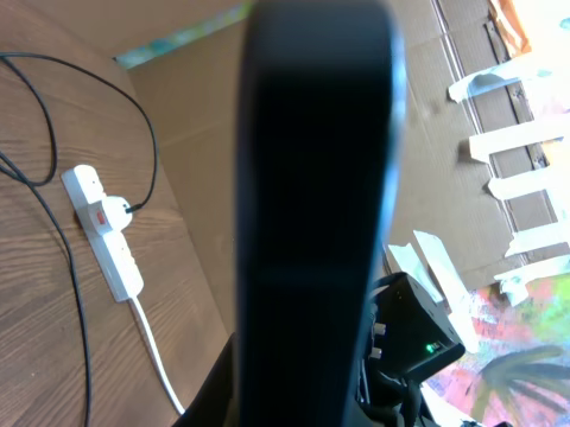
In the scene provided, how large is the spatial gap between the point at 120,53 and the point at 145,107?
0.135 metres

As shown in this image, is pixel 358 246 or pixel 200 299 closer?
pixel 358 246

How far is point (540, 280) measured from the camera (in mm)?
938

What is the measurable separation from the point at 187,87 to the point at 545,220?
0.909 metres

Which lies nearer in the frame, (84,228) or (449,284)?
(84,228)

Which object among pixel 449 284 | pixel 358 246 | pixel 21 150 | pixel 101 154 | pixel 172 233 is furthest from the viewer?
pixel 449 284

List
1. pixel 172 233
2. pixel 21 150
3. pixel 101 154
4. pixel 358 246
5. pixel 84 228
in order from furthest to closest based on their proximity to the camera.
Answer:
pixel 172 233
pixel 101 154
pixel 84 228
pixel 21 150
pixel 358 246

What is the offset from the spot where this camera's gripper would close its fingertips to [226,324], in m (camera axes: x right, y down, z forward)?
(-0.146, 0.253, 0.896)

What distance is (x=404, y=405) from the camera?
0.297m

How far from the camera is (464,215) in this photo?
93.1 centimetres

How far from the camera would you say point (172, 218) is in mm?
899

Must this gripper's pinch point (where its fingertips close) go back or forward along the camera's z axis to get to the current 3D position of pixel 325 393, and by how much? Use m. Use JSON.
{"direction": "back", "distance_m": 0.037}

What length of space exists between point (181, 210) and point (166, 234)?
0.522ft

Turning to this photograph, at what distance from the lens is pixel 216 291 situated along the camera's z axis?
991 millimetres

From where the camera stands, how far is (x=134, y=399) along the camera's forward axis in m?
0.505

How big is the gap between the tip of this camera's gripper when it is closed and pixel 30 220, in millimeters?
445

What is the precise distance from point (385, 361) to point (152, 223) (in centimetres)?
61.1

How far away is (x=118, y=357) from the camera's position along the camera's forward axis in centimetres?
50.2

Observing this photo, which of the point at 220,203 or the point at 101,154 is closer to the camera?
the point at 101,154

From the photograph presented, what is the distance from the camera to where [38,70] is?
55.8cm

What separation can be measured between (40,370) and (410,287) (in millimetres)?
363

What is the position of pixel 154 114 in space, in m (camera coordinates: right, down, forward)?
(-0.331, -0.252, 0.959)

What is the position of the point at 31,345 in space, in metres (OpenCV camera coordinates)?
(-0.256, 0.134, 0.370)

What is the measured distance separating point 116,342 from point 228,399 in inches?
20.56

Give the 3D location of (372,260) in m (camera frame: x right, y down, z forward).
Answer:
(0.011, 0.006, 0.049)

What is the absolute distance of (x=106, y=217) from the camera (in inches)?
20.18

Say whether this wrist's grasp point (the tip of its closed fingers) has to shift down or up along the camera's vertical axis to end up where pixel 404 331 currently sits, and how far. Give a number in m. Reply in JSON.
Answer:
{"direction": "down", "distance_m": 0.047}
